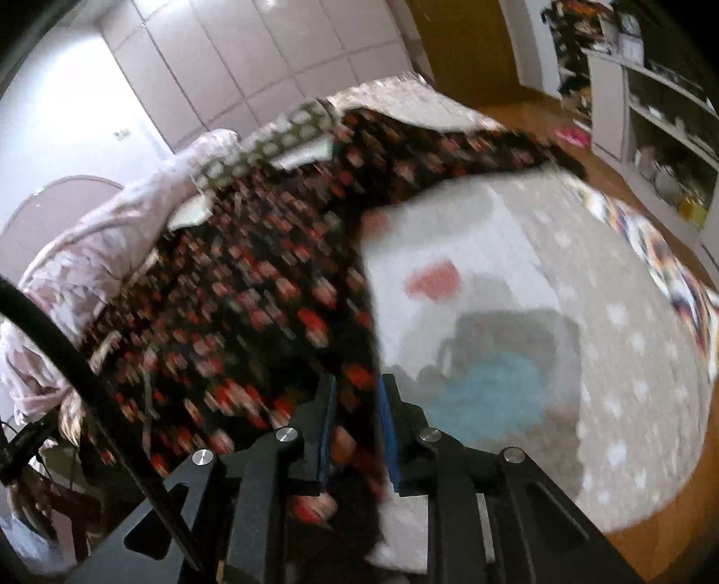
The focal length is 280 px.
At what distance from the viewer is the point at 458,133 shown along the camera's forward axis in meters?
0.344

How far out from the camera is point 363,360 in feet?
0.672

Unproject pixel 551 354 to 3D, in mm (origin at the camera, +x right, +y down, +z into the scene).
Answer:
(136, 31, 155)

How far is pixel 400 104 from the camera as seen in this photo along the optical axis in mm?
655

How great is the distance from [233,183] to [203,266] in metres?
0.288

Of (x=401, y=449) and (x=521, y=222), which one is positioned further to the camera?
(x=521, y=222)

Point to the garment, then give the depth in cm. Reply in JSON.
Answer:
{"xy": [252, 292], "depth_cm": 29.5}

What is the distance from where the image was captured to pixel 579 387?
0.133 meters

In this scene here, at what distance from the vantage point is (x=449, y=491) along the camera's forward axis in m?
0.055

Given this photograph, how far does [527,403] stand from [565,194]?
0.249 m

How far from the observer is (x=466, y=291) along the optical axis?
0.210 metres

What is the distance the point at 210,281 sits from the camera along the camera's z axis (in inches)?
13.86

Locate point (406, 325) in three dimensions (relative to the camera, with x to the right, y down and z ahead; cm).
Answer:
(4.0, 1.3, 21.3)

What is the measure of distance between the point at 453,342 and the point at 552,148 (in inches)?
12.35

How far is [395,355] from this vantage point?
20.2 centimetres

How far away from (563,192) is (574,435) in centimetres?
26.5

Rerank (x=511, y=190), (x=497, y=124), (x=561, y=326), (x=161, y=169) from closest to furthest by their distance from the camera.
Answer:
(x=561, y=326) → (x=511, y=190) → (x=497, y=124) → (x=161, y=169)

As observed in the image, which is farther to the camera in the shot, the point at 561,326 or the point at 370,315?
the point at 370,315
